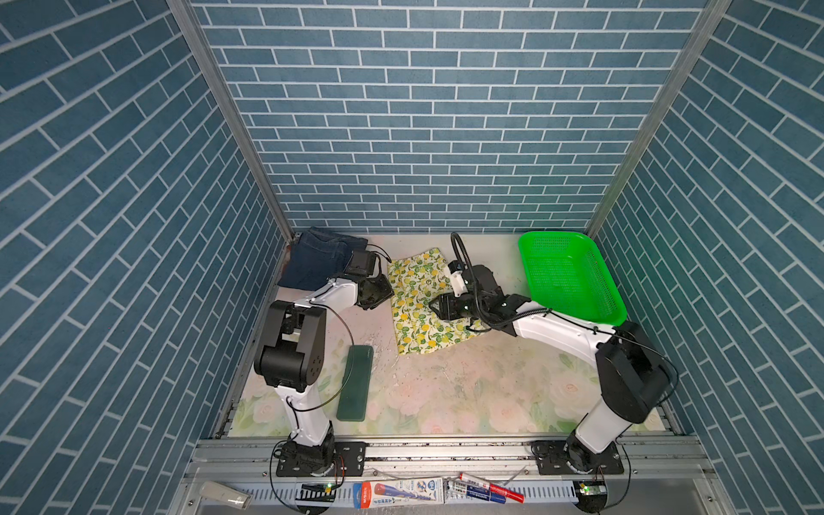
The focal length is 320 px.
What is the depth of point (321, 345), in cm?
54.2
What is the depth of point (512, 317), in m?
0.631
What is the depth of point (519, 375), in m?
0.888
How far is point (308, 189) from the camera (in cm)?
112.7
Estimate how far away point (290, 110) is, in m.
0.908
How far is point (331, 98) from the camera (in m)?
0.882
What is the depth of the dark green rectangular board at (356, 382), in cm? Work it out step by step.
Opposite edges: (350, 420), (361, 345)
Physical size ≈ 19.6 cm
Size in the image = √((361 − 350)² + (420 − 345)²) = 76 px
Distance from the camera = focal length × physical size / size in the image = 320 × 19.6 / 76 = 82.5 cm
